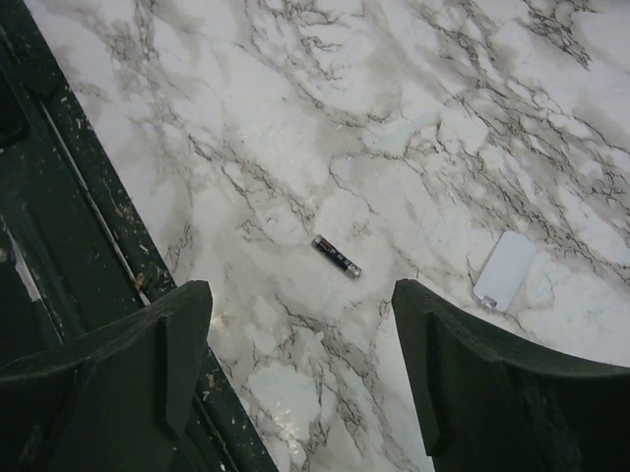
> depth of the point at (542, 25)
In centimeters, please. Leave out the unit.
32.8
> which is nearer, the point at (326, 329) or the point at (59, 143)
point at (326, 329)
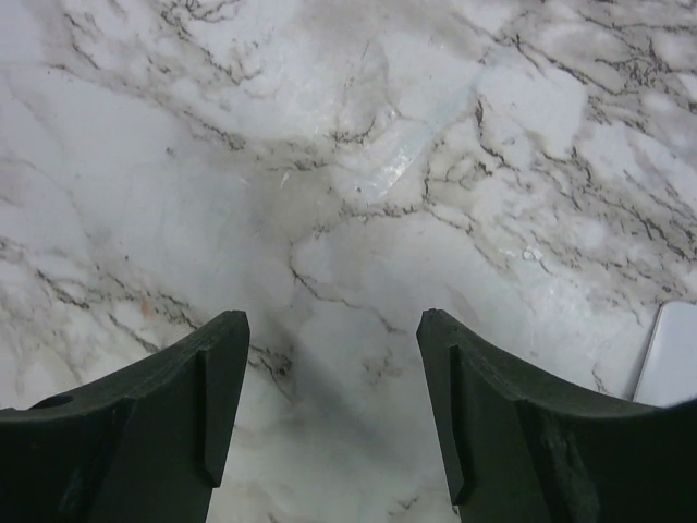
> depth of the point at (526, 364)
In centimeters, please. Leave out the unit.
9.3
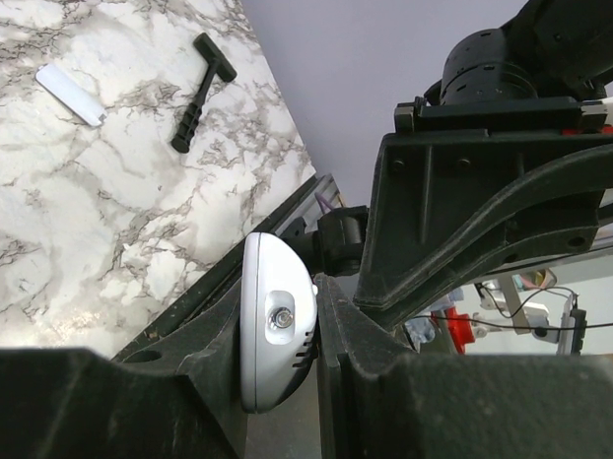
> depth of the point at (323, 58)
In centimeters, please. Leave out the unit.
73.4
